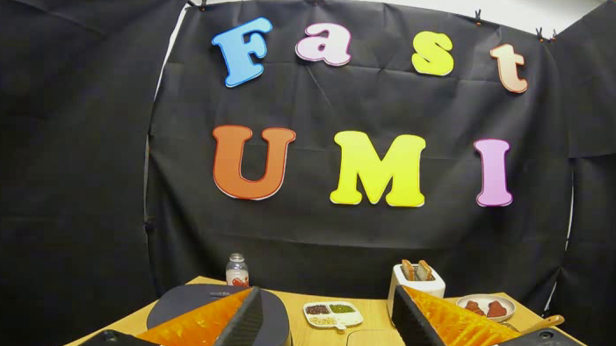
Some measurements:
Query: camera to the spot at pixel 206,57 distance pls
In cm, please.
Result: 103.4 cm
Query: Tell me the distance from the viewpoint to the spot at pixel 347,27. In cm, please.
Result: 100.0 cm
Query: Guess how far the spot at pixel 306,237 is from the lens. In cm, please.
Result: 94.0 cm
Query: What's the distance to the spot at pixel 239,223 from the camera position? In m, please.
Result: 0.955 m
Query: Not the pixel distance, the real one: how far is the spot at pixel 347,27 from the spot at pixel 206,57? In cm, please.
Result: 59.9 cm
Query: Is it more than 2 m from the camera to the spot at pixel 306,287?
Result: No
